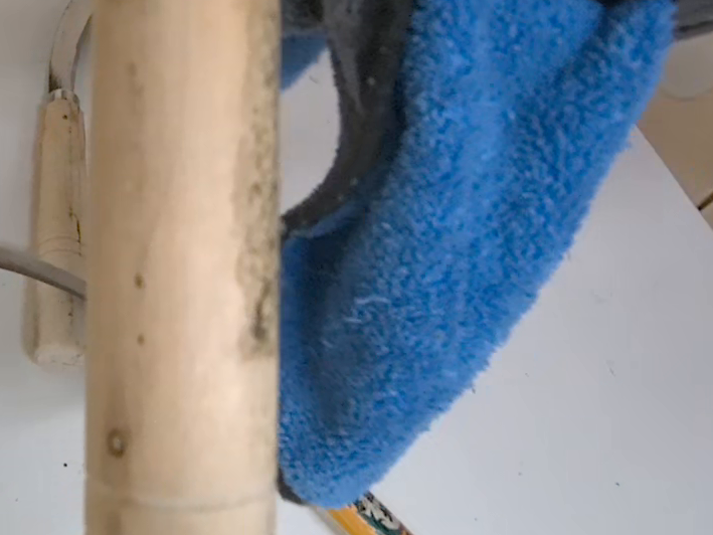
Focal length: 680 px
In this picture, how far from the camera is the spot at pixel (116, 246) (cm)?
6.6 centimeters

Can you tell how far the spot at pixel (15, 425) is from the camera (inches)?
9.6 inches

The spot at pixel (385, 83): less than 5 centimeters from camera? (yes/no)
no

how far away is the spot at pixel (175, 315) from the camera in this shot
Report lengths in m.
0.065 meters

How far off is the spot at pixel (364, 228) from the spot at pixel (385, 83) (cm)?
2.2 centimeters

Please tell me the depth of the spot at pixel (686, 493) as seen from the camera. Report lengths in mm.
444 millimeters

